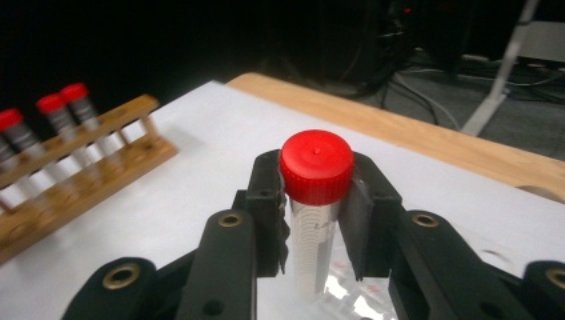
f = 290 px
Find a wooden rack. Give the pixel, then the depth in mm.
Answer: [80, 180], 376 millimetres
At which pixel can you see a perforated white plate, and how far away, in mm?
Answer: Not in the image
